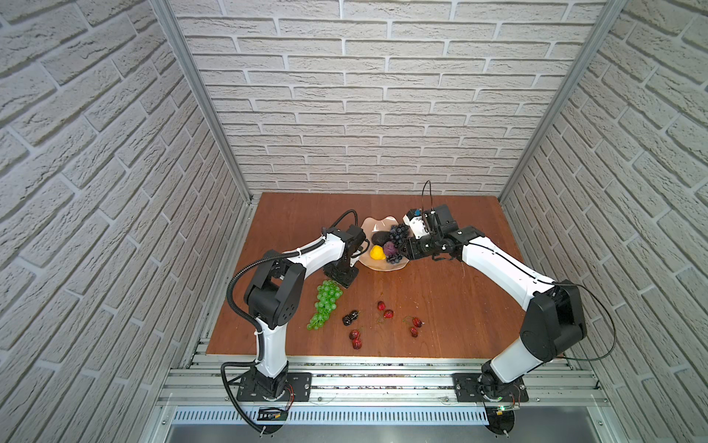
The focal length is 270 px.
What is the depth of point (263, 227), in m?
1.13
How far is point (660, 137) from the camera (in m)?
0.61
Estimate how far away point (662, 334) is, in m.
0.60
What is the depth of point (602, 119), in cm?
76.4
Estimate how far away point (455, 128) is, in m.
1.03
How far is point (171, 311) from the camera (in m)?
0.78
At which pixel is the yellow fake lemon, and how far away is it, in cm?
(377, 251), 99.9 cm
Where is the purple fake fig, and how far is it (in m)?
(389, 248), 1.001 m
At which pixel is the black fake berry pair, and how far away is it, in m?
(347, 319), 0.861 m
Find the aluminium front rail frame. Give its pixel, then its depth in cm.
(353, 392), 74.9 cm
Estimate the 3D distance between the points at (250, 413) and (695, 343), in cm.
102.5
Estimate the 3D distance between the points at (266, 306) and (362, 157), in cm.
77.9
